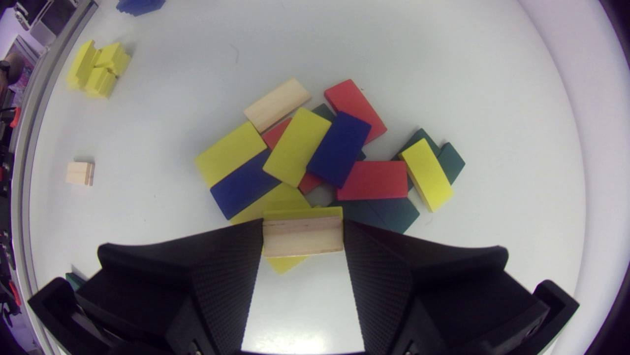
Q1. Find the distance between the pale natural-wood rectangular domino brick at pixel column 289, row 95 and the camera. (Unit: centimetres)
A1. About 13.6 centimetres

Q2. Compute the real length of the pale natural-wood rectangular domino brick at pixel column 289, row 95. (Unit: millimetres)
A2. About 39 millimetres

